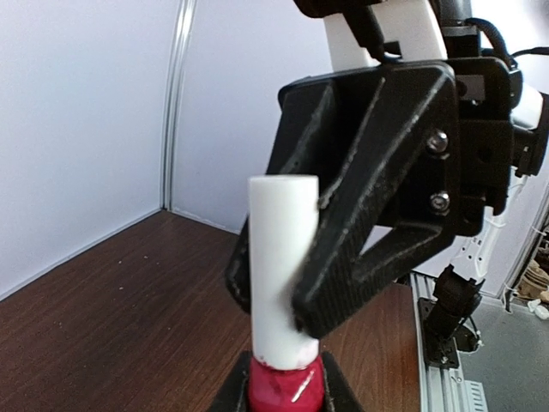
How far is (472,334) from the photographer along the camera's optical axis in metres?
0.476

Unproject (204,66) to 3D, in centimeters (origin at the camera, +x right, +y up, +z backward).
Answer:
(-20.7, 39.5, -68.5)

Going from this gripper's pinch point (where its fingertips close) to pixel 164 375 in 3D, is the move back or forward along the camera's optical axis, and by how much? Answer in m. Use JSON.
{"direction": "forward", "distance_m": 0.237}

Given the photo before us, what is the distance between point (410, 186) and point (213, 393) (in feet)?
1.188

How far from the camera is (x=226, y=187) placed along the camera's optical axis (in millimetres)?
765

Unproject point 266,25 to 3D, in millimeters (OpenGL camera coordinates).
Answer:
(-38, 461, -601)

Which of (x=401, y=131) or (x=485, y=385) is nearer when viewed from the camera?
(x=401, y=131)

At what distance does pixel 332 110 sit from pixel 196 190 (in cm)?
75.8

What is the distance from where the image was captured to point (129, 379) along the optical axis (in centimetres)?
30.7

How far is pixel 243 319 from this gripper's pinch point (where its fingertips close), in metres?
0.398

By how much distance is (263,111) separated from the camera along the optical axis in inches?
26.44

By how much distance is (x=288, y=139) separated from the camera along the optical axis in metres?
0.086

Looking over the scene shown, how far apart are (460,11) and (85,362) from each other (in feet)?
1.743

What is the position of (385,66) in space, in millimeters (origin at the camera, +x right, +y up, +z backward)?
(37, 52, -89)

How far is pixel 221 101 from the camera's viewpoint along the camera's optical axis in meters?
0.699

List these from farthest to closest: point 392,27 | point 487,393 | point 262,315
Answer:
point 487,393 > point 392,27 > point 262,315

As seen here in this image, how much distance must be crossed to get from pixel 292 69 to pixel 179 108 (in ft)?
1.111

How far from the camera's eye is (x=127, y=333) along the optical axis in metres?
0.377

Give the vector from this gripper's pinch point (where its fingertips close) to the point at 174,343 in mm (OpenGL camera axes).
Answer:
(-163, -141, -292)

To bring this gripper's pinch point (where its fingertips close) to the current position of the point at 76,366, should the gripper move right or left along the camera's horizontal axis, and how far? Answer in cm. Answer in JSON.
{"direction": "left", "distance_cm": 28.6}

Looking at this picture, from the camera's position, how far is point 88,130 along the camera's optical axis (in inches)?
19.83

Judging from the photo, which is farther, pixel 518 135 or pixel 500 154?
pixel 518 135

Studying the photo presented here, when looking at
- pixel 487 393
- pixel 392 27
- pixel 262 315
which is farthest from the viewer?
pixel 487 393

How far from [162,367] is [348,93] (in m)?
0.403

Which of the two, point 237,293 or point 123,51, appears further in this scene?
point 123,51

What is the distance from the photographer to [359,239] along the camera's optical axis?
0.198ft

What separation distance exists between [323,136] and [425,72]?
0.038m
